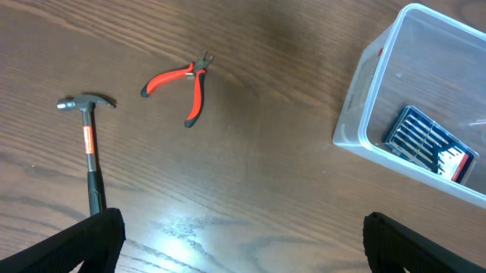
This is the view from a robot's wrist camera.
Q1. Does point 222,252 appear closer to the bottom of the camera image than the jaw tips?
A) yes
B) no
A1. A

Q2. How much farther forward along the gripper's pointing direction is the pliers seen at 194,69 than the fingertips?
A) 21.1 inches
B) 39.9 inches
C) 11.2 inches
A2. C

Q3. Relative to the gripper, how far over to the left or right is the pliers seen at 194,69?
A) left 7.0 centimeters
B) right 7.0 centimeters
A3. A

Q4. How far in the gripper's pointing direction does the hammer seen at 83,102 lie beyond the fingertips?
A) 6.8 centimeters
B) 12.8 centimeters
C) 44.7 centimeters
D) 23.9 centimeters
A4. D

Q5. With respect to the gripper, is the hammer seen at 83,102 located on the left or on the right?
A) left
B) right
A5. A

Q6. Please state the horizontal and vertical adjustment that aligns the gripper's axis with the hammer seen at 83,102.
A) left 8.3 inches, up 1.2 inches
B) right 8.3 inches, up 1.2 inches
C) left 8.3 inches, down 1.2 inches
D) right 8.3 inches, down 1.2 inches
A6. C

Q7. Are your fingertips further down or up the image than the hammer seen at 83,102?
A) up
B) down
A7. B

